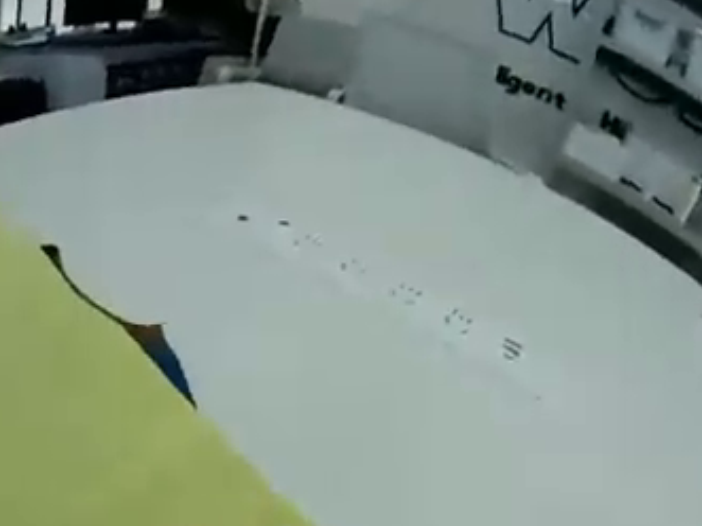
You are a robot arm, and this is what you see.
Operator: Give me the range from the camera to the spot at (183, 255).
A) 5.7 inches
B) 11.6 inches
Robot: B
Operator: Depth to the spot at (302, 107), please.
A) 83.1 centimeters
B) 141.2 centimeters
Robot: A
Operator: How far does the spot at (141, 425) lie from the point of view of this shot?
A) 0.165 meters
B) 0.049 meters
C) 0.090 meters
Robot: A
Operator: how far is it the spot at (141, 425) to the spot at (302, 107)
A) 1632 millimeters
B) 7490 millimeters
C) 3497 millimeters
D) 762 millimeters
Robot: D
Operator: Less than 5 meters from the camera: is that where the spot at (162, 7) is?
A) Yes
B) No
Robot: A
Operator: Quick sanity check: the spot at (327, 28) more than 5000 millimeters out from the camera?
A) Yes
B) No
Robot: B
